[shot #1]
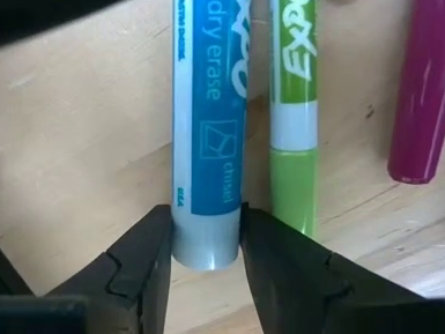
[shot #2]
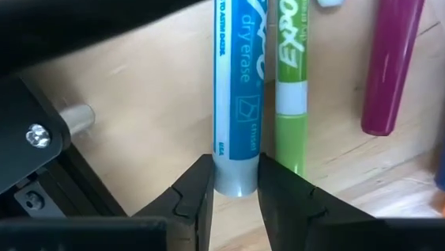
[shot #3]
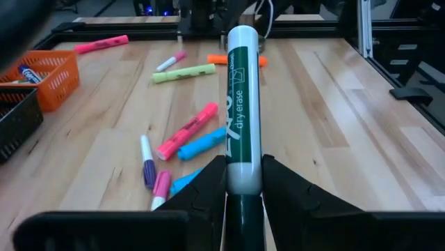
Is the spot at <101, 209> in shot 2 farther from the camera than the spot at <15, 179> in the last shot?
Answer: No
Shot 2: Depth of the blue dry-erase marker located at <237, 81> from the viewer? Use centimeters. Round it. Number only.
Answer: 8
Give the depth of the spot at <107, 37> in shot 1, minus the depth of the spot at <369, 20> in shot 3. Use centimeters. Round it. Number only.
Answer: -41
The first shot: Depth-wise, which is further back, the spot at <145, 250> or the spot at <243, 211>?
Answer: spot at <243, 211>
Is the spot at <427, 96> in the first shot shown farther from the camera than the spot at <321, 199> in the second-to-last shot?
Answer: Yes
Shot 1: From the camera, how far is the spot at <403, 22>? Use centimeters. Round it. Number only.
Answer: 9
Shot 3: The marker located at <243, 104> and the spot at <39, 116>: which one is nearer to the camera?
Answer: marker located at <243, 104>
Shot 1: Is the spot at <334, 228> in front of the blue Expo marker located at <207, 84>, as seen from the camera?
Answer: No
